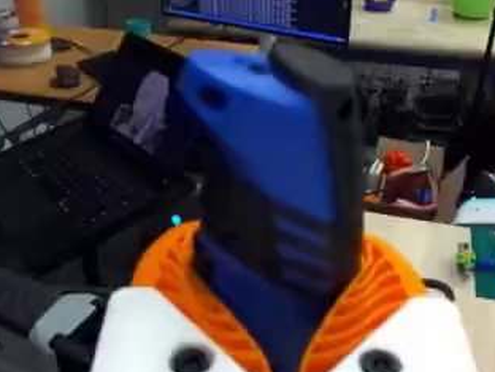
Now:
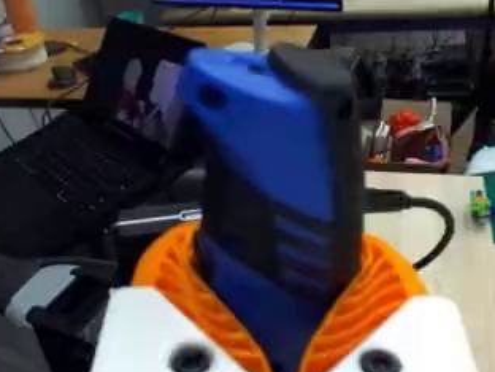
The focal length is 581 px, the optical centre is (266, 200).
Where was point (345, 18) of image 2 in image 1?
[347, 47]
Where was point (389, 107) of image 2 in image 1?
[384, 145]
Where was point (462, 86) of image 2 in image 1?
[451, 122]
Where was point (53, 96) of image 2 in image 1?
[56, 95]
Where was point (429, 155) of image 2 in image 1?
[419, 198]
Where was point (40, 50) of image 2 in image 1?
[45, 46]
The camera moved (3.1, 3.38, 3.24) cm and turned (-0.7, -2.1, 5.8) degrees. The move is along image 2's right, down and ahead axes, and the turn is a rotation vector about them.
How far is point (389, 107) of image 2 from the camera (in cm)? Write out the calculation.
Same point in image 1: (384, 145)
Lens distortion: small
Without the rotation = (384, 145) rotated by (0.7, 2.1, -5.8) degrees = (400, 125)
Shift in y = 125 - 107 = 18 px
Pixels from centre = 125 - 200 = -75 px
Depth = (focal length * move down - pixels from centre * move ahead) / shift = (581 * 3.38 - (-75) * 3.24) / 18 = (1963.78 - (-243)) / 18 = 2206.78 / 18 = 122.6 cm
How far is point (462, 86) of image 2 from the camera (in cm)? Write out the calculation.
Same point in image 1: (451, 122)
Lens distortion: small
Without the rotation = (451, 122) rotated by (0.7, 2.1, -5.8) degrees = (466, 94)
Shift in y = 94 - 86 = 8 px, too small to triangulate
Depth ~ 258.8 cm
